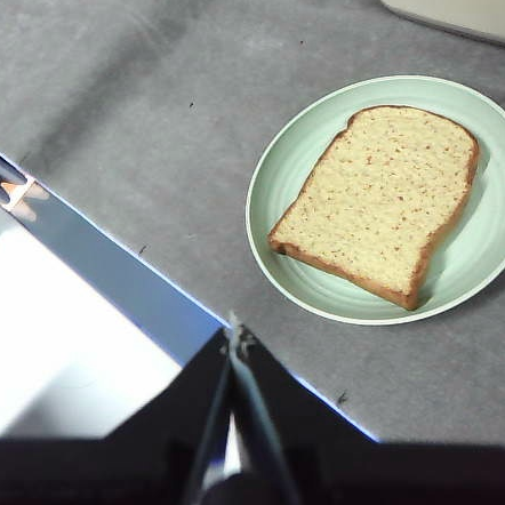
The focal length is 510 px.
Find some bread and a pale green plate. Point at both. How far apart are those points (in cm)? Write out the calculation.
Bread: at (381, 197), depth ≈ 36.6 cm
Pale green plate: at (488, 237), depth ≈ 34.7 cm
Difference across the image ≈ 7.2 cm
Depth difference = 36.6 - 34.7 = 1.9 cm
Distance = sqrt(difference across the image^2 + depth difference^2) = sqrt(7.2^2 + 1.9^2) = 7.4 cm
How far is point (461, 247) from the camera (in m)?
0.351
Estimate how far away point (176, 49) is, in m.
0.555
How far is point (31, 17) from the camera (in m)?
0.698
